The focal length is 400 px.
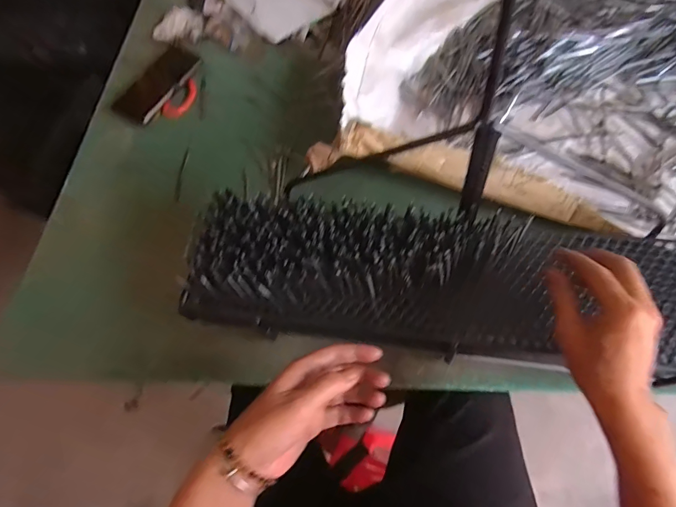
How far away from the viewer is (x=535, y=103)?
59.8cm

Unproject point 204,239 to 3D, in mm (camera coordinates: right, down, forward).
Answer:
(-140, -14, 438)

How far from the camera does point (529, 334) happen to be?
383 mm

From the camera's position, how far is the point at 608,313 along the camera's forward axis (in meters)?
0.288

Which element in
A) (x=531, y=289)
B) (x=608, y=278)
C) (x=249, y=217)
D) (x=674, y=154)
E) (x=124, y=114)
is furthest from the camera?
(x=124, y=114)

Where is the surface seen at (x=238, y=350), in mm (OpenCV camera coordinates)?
(-121, 121, 506)

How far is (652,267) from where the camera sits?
390mm

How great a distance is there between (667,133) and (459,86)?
0.314 metres

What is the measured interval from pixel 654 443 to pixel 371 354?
22.5cm

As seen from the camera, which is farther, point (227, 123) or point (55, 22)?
point (55, 22)

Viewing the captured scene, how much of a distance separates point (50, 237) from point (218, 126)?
306 millimetres

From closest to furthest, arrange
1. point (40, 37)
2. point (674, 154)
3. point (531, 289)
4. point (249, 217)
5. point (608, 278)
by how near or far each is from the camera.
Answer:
point (608, 278)
point (531, 289)
point (249, 217)
point (674, 154)
point (40, 37)

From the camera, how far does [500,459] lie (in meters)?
0.442

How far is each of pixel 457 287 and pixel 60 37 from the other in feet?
4.097

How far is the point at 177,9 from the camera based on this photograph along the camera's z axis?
0.806 meters

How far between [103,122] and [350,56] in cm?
41.7

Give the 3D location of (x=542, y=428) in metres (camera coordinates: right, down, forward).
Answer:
(0.524, 0.447, 0.963)

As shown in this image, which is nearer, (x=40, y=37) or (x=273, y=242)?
(x=273, y=242)

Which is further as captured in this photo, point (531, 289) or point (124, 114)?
point (124, 114)

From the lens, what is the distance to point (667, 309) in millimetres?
375

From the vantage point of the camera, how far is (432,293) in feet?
1.342

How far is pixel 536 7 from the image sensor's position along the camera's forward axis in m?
0.629

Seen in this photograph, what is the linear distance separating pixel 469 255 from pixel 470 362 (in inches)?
5.05
